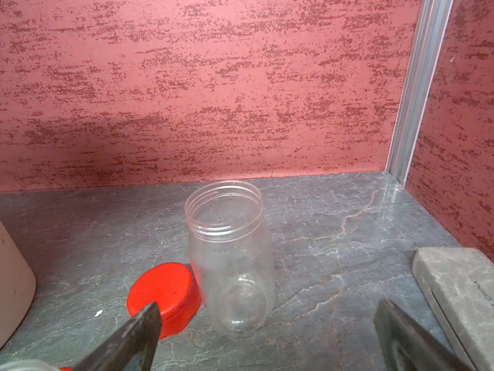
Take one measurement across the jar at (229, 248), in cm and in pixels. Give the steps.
True span ~ 13.9 cm
Edge pixels: (224, 181), (237, 334)
Span in the image = sqrt((237 - 224)**2 + (334 - 181)**2) = 154 px
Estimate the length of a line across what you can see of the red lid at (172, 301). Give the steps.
True span ~ 7.0 cm
Edge pixels: (140, 276), (191, 316)
Span in the image = sqrt((191 - 140)**2 + (316 - 276)**2) = 65 px
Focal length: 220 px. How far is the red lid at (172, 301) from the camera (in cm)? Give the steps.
Distance from the camera = focal length * true span / span in the image = 220 * 7.0 / 65 = 23.7 cm
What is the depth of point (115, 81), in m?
0.420
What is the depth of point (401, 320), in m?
0.082
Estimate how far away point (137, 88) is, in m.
0.425
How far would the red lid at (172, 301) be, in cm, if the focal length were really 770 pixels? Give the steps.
Distance from the camera = focal length * true span / span in the image = 770 * 7.0 / 65 = 82.9 cm
